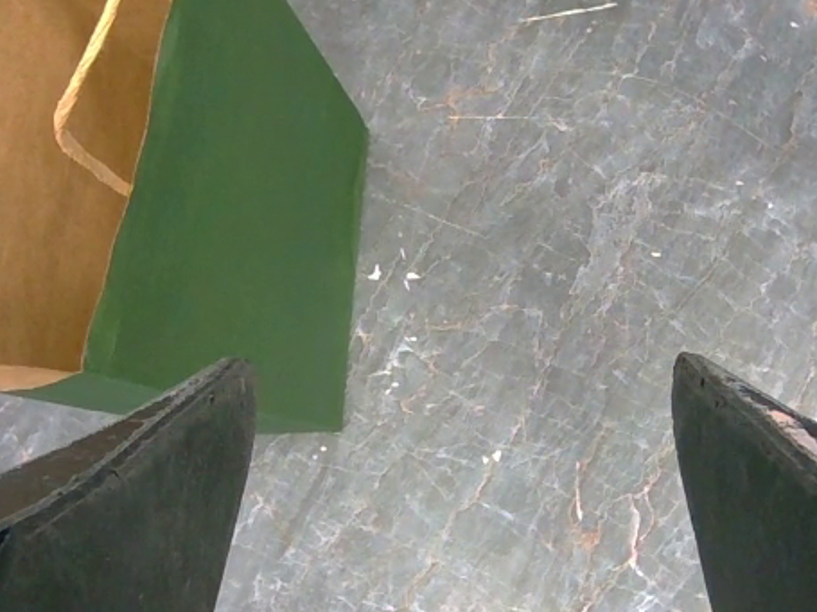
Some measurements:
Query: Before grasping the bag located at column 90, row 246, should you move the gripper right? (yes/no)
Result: No
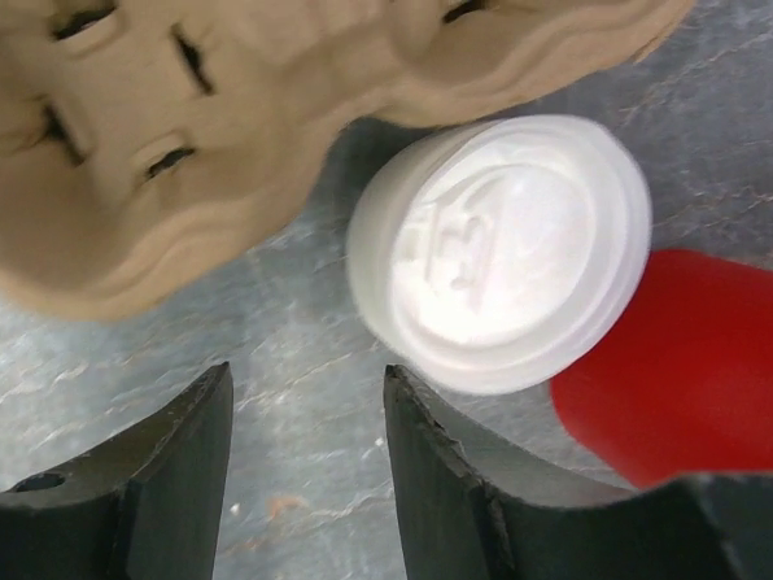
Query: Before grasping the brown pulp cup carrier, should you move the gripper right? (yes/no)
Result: No
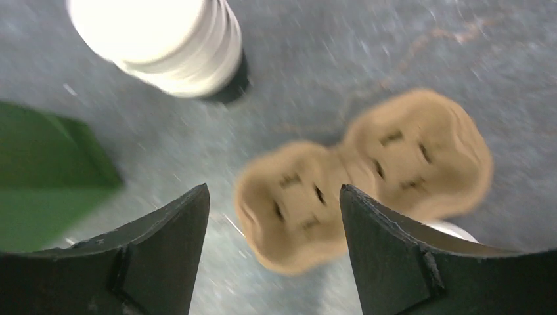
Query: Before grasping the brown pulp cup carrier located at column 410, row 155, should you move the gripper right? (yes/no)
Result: Yes
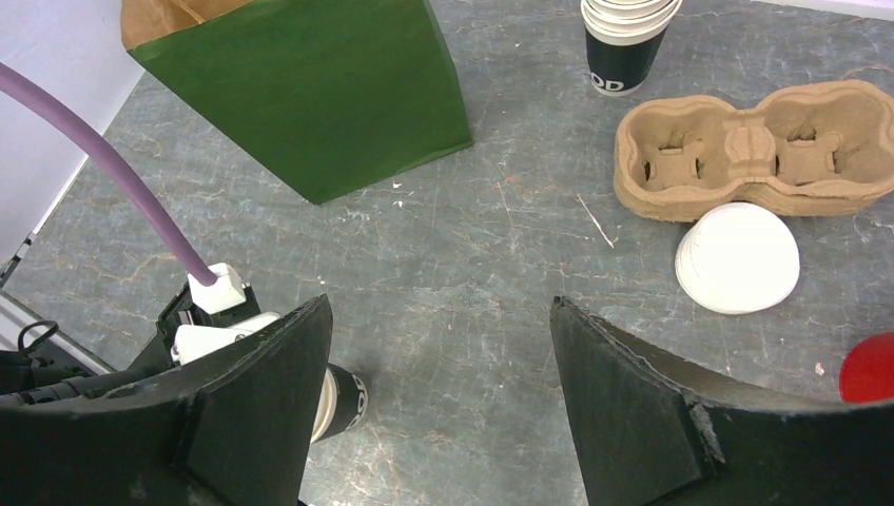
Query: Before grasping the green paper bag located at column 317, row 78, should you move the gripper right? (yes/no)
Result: No
